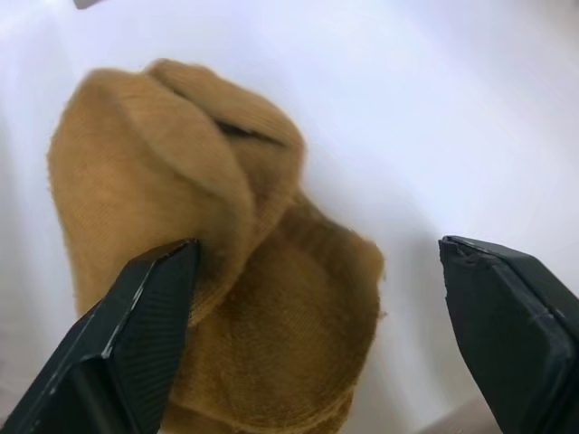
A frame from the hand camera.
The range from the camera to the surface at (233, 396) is 8.8 centimetres.
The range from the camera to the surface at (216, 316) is 9.7 centimetres.
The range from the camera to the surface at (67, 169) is 10.4 centimetres.
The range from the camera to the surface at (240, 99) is 10.3 centimetres.
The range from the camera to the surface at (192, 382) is 9.0 centimetres.
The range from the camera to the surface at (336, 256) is 10.1 centimetres.
